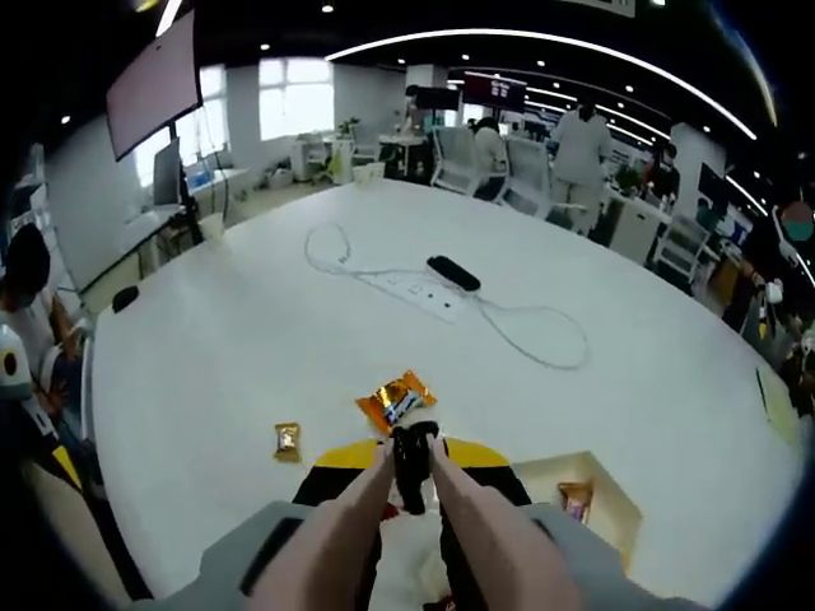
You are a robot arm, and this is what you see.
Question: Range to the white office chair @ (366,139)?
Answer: 3098 mm.

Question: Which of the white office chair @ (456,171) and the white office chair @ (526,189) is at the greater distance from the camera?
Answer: The white office chair @ (456,171).

